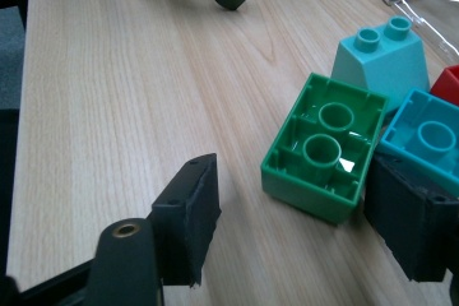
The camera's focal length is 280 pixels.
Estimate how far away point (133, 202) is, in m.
0.11
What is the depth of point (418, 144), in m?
0.09
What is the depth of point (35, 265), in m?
0.10
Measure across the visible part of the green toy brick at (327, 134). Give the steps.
True span ≈ 5.0 cm
Edge pixels: (301, 208), (345, 85)
Apparent span = √((345 − 301)² + (208 − 85)²) = 131 px
